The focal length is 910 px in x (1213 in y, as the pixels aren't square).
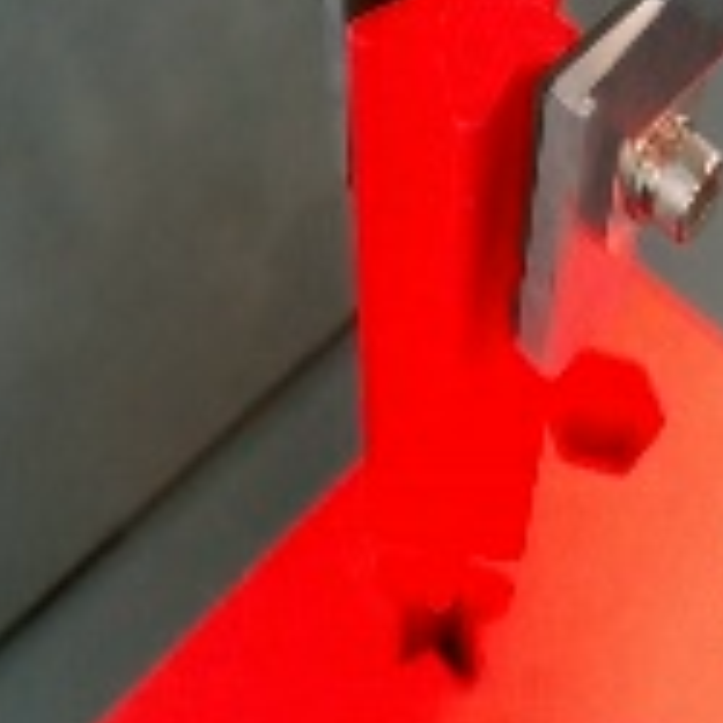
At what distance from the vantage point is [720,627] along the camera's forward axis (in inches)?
9.17

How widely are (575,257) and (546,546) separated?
0.14 m

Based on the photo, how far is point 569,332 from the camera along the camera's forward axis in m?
0.13

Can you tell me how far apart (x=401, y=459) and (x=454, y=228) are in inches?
1.96

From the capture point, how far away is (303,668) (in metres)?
0.24

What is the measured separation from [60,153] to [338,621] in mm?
155

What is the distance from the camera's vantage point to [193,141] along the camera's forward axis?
0.33 meters

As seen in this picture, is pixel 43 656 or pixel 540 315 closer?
pixel 540 315

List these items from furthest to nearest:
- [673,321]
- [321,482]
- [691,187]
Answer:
1. [321,482]
2. [673,321]
3. [691,187]

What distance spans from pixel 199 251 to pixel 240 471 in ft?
0.20

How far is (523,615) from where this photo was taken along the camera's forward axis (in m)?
0.24

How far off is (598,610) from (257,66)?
0.20 m

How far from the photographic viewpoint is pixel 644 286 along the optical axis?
0.965 feet

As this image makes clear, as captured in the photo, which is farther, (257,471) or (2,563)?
(257,471)

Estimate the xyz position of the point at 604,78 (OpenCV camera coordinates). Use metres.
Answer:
(0.029, -0.025, 0.107)

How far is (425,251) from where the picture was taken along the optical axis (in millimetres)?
134

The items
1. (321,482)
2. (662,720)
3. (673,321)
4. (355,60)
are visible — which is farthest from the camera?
(321,482)

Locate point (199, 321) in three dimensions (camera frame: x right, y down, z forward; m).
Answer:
(-0.058, -0.011, 0.330)

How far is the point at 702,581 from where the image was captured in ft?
0.79

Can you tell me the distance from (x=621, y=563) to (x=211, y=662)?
113 mm

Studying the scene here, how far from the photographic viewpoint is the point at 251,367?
33.9 cm

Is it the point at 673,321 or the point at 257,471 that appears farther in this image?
the point at 257,471

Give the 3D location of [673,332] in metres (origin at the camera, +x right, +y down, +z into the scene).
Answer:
(0.100, -0.007, 0.284)
